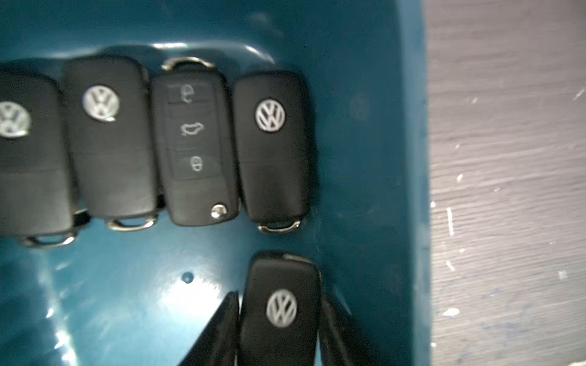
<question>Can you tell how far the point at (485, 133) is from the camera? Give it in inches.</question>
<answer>roughly 4.6 inches</answer>
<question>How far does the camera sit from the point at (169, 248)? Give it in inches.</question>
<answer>roughly 4.0 inches</answer>
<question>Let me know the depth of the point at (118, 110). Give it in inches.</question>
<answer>roughly 2.9 inches</answer>
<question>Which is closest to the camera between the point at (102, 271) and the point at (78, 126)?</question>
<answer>the point at (78, 126)</answer>
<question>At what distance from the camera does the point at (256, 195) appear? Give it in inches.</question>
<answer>roughly 3.2 inches</answer>
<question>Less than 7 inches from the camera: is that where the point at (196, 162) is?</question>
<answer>yes</answer>
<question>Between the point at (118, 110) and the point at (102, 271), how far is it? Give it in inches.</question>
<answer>roughly 3.0 inches</answer>
